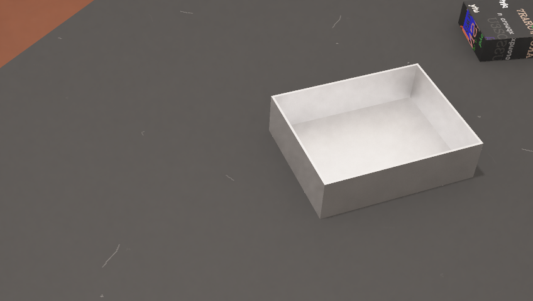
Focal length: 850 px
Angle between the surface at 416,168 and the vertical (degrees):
0°
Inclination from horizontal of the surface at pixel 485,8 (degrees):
0°
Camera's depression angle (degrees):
44°
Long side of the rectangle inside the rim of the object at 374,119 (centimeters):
12.5 cm
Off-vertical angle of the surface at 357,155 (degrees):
90°
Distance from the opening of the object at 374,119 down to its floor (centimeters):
3.4 cm
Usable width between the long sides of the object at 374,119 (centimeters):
9.6 cm
